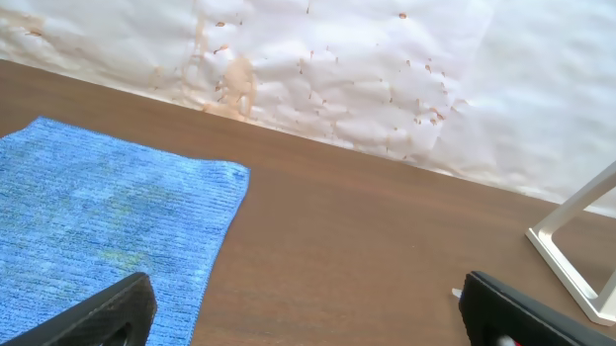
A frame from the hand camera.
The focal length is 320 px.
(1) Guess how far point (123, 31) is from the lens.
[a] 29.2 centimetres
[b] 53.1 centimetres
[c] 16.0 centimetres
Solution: [b]
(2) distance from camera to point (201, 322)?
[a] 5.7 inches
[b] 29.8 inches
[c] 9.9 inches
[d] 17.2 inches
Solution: [c]
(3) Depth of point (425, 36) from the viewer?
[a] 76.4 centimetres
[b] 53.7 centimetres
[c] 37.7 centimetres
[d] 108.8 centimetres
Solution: [b]
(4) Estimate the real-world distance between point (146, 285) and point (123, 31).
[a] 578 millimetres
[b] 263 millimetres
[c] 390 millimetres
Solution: [a]
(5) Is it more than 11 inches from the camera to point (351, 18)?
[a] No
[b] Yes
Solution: [b]
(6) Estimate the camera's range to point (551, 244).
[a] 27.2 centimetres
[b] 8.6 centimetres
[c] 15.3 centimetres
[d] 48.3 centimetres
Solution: [d]
